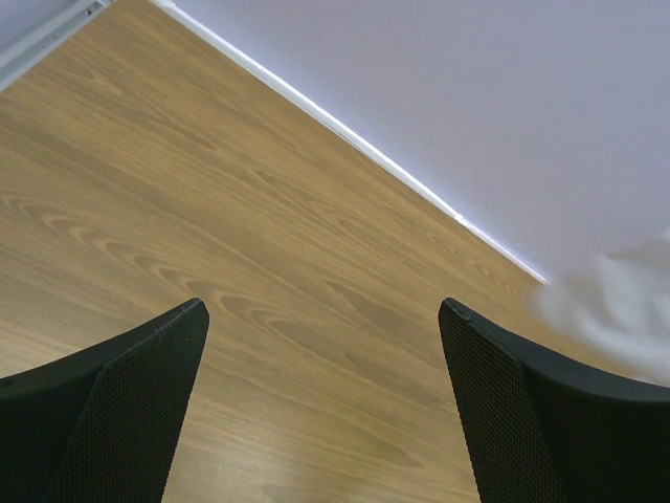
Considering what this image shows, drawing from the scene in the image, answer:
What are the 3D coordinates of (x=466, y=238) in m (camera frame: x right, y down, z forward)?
(0.213, -0.030, 0.679)

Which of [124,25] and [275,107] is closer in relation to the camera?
[124,25]

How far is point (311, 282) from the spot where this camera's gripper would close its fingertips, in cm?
32.2

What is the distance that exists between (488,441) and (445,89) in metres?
0.523

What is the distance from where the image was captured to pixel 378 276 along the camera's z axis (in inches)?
20.98

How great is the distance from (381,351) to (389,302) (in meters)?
0.068

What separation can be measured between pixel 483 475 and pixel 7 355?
1.103ft

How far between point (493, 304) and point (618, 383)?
61.1cm

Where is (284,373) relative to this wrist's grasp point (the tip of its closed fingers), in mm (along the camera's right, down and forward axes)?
(-47, 98, 259)

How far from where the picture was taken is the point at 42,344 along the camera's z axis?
0.308 metres

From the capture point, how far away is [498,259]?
2.329 ft

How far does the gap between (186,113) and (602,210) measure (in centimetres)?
61.2

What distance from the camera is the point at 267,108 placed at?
54.2cm

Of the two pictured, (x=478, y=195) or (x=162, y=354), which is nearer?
(x=162, y=354)

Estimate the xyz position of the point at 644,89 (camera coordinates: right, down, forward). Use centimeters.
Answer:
(36.2, -19.7, 47.9)

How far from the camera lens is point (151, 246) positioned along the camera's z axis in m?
0.384

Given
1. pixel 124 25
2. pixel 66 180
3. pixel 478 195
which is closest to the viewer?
pixel 66 180

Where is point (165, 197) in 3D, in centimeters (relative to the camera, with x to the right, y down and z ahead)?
(-17.3, -5.9, 41.2)

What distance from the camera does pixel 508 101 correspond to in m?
0.531

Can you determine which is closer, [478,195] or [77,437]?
[77,437]

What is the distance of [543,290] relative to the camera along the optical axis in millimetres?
755

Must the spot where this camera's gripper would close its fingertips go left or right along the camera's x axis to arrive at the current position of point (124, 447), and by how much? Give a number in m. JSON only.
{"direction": "left", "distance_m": 0.042}

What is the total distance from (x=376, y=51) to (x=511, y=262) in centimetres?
43.2

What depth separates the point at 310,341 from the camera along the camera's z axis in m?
0.439

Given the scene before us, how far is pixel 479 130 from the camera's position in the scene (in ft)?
1.886

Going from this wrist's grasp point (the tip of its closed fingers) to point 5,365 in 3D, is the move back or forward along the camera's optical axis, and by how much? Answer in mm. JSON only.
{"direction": "forward", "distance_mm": 143}

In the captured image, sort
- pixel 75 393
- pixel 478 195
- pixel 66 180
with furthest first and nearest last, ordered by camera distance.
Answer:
pixel 478 195
pixel 66 180
pixel 75 393
